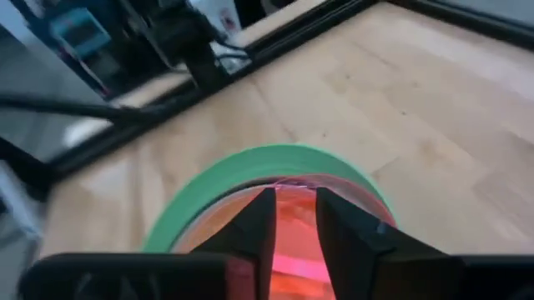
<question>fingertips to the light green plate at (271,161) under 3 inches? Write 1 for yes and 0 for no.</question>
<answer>0</answer>
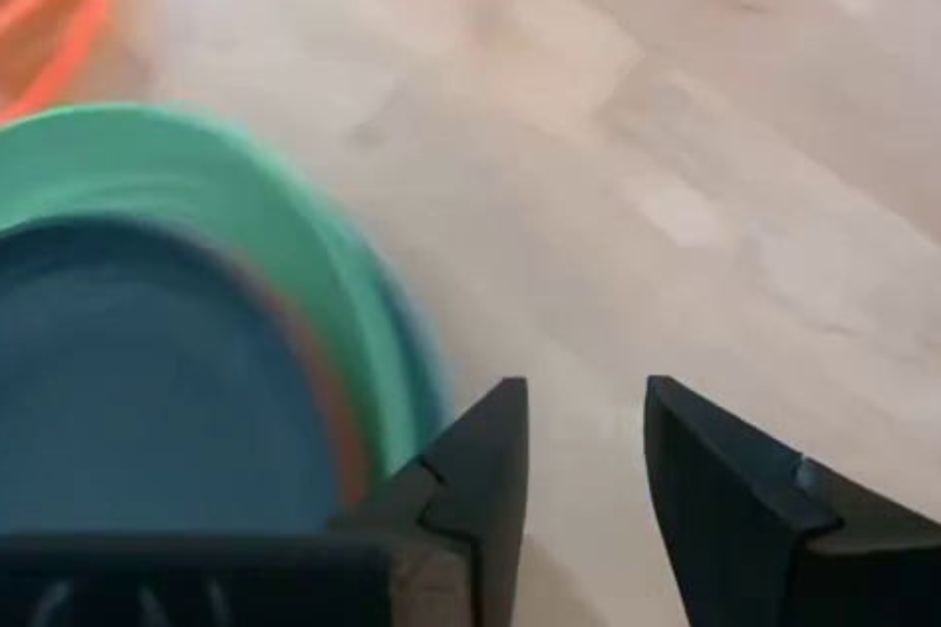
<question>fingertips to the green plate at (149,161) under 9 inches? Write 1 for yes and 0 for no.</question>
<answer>1</answer>
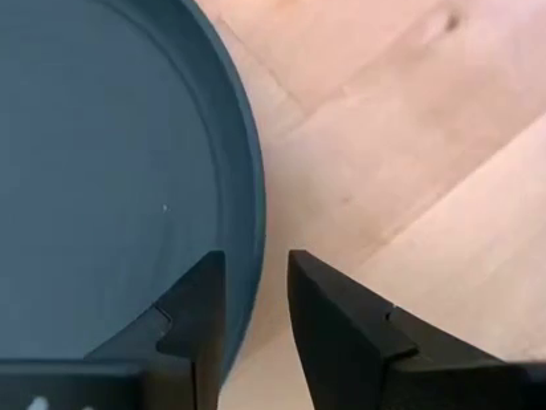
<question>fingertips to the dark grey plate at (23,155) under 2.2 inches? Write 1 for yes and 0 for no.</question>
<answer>0</answer>
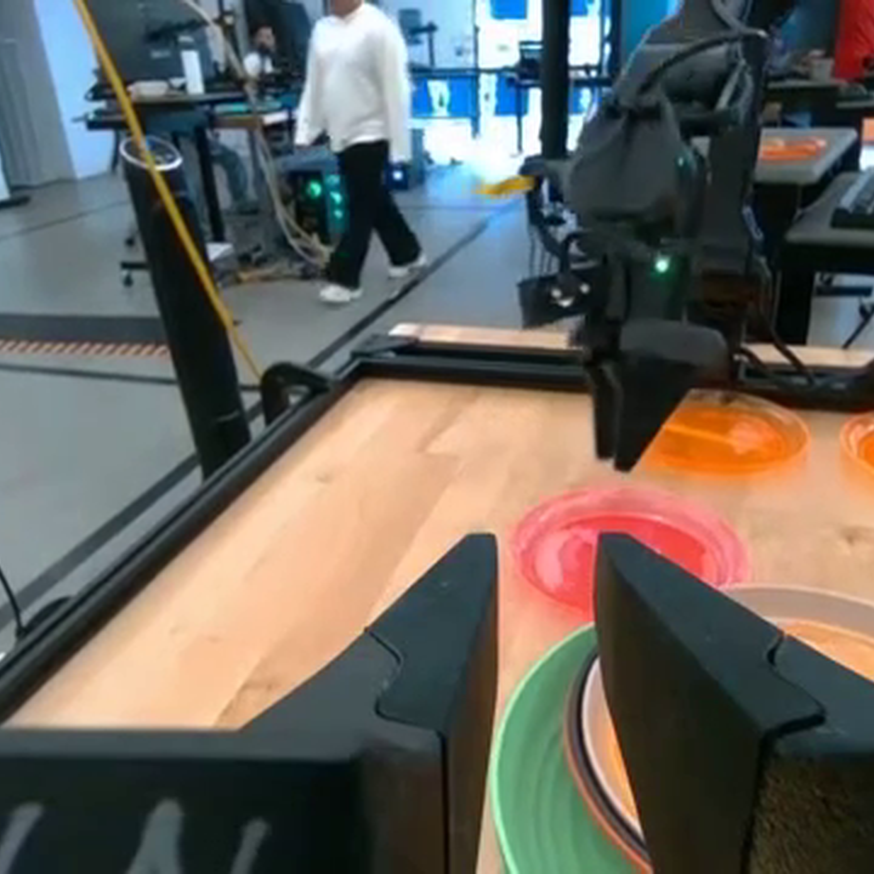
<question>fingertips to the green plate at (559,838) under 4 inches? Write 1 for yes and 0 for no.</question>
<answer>0</answer>
